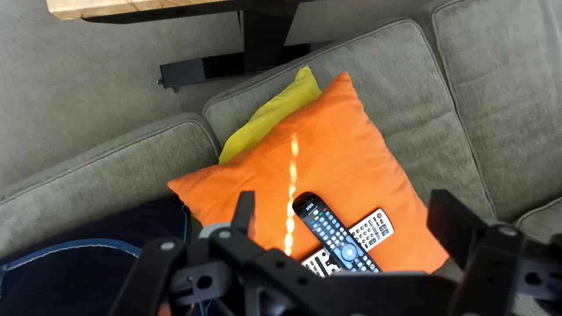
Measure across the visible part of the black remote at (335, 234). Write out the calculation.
Real span ~ 4.4 cm
Edges: (323, 246), (345, 227)
Span in the image = sqrt((345 - 323)**2 + (246 - 227)**2) = 29 px
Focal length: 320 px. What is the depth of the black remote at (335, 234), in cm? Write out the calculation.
Distance from the camera = focal length * real span / span in the image = 320 * 4.4 / 29 = 48.6 cm
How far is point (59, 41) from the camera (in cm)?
103.8
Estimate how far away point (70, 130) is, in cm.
105.2
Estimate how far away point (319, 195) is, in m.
0.531
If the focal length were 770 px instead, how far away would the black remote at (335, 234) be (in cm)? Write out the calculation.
Distance from the camera = focal length * real span / span in the image = 770 * 4.4 / 29 = 116.8 cm
